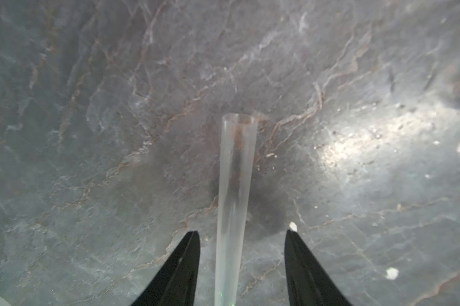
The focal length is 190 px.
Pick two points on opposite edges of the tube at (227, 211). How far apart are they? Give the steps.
Physical size ≈ 1.7 cm
Edge pixels: (218, 211), (246, 213)
Size in the image = √((246 − 218)² + (213 − 211)²) = 28 px
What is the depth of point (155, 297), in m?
0.060
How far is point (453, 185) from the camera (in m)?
0.085
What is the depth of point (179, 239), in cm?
12.4
